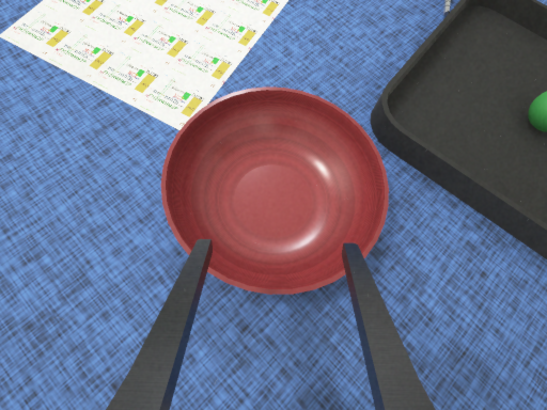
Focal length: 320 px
Find the depth of the bowl at 275,189.
1. 13 centimeters
2. 27 centimeters
2
Find the depth of the surface at 91,140.
1. 9 centimeters
2. 16 centimeters
3. 5 centimeters
4. 28 centimeters
4
Find the depth of the tray at 477,112.
1. 32 centimeters
2. 19 centimeters
3. 54 centimeters
4. 93 centimeters
1
